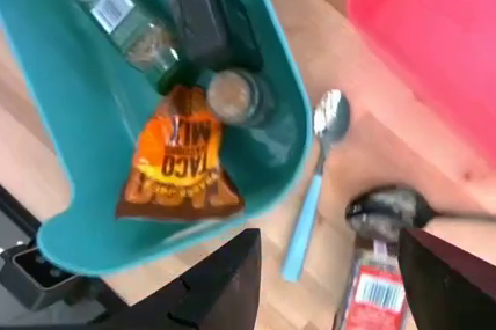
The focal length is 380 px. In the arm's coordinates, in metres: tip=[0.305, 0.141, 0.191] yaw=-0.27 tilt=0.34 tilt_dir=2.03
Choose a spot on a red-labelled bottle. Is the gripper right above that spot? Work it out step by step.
Red-labelled bottle: at (364, 308)
Spot straight below the gripper: (373, 181)
Error right in the picture ≈ -0.001 m
Error up in the picture ≈ -0.082 m
Picture right, in the arm's axes = (cos(yaw), sin(yaw)) = (cos(-0.27), sin(-0.27)) = (0.964, -0.267)
Picture up, in the arm's axes = (-sin(yaw), cos(yaw)) = (0.267, 0.964)
Move = error right × picture right + error up × picture up = -0.001 × (0.964, -0.267) + (-0.082) × (0.267, 0.964) = (-0.023, -0.079) m
New position = tip + move = (0.305, 0.141) + (-0.023, -0.079) = (0.282, 0.062) m
Distance to move = √((-0.023)² + (-0.079)²) = 0.082 m
Lined up (within 0.02 m)? 0.082 ≥ 0.02, so no
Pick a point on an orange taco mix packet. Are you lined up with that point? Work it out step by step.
Orange taco mix packet: at (175, 152)
Spot straight below the gripper: (373, 181)
Error right in the picture ≈ -0.126 m
Error up in the picture ≈ 0.024 m
Picture right, in the arm's axes = (cos(yaw), sin(yaw)) = (cos(-0.27), sin(-0.27)) = (0.964, -0.267)
Picture up, in the arm's axes = (-sin(yaw), cos(yaw)) = (0.267, 0.964)
Move = error right × picture right + error up × picture up = -0.126 × (0.964, -0.267) + 0.024 × (0.267, 0.964) = (-0.115, 0.057) m
New position = tip + move = (0.305, 0.141) + (-0.115, 0.057) = (0.190, 0.198) m
Distance to move = √((-0.115)² + 0.057²) = 0.128 m
Lined up (within 0.02 m)? 0.128 ≥ 0.02, so no
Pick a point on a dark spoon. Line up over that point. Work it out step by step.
Dark spoon: at (398, 210)
Spot straight below the gripper: (373, 181)
Error right in the picture ≈ 0.020 m
Error up in the picture ≈ -0.020 m
Picture right, in the arm's axes = (cos(yaw), sin(yaw)) = (cos(-0.27), sin(-0.27)) = (0.964, -0.267)
Picture up, in the arm's axes = (-sin(yaw), cos(yaw)) = (0.267, 0.964)
Move = error right × picture right + error up × picture up = 0.020 × (0.964, -0.267) + (-0.020) × (0.267, 0.964) = (0.014, -0.025) m
New position = tip + move = (0.305, 0.141) + (0.014, -0.025) = (0.319, 0.116) m
Distance to move = √(0.014² + (-0.025)²) = 0.029 m
Already lined up (within 0.02 m)? 0.029 ≥ 0.02, so no
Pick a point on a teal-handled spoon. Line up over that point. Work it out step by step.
Teal-handled spoon: at (315, 176)
Spot straight below the gripper: (373, 181)
Error right in the picture ≈ -0.047 m
Error up in the picture ≈ 0.004 m
Picture right, in the arm's axes = (cos(yaw), sin(yaw)) = (cos(-0.27), sin(-0.27)) = (0.964, -0.267)
Picture up, in the arm's axes = (-sin(yaw), cos(yaw)) = (0.267, 0.964)
Move = error right × picture right + error up × picture up = -0.047 × (0.964, -0.267) + 0.004 × (0.267, 0.964) = (-0.044, 0.016) m
New position = tip + move = (0.305, 0.141) + (-0.044, 0.016) = (0.261, 0.157) m
Distance to move = √((-0.044)² + 0.016²) = 0.047 m
Already lined up (within 0.02 m)? 0.047 ≥ 0.02, so no
